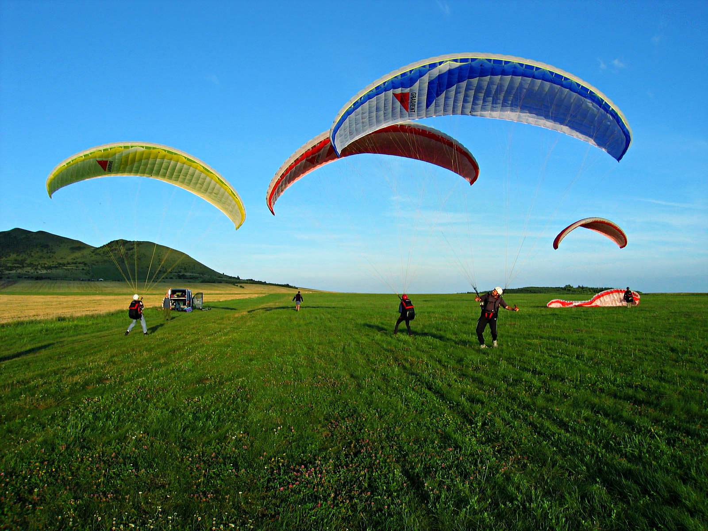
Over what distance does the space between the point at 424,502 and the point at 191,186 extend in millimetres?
15629

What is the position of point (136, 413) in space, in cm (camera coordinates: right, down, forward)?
(-364, 249, 564)

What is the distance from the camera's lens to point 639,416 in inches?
209

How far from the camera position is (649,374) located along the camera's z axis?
7527 millimetres

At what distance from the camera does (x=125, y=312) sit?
26.8 metres

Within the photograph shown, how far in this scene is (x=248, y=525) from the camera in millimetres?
3104

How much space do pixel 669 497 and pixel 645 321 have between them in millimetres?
17171

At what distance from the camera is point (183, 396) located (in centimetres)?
651

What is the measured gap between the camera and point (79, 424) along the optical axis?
515cm

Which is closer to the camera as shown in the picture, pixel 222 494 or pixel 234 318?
pixel 222 494

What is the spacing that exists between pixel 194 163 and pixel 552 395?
48.1ft

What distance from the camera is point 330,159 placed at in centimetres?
1483

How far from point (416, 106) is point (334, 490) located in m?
10.0

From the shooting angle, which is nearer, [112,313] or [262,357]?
[262,357]

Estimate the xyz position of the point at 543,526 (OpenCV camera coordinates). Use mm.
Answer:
(1753, 2421, 3123)

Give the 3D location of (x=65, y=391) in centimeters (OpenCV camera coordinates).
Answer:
(-586, 256, 684)

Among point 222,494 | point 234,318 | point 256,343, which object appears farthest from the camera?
point 234,318

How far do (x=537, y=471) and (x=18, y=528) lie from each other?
520cm

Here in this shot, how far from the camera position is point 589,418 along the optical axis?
17.6ft

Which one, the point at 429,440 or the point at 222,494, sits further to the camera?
the point at 429,440

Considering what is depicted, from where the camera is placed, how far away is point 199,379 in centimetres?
782

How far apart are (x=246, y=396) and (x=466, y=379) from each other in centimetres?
467

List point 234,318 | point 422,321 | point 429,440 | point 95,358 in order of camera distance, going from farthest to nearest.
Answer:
point 234,318 → point 422,321 → point 95,358 → point 429,440
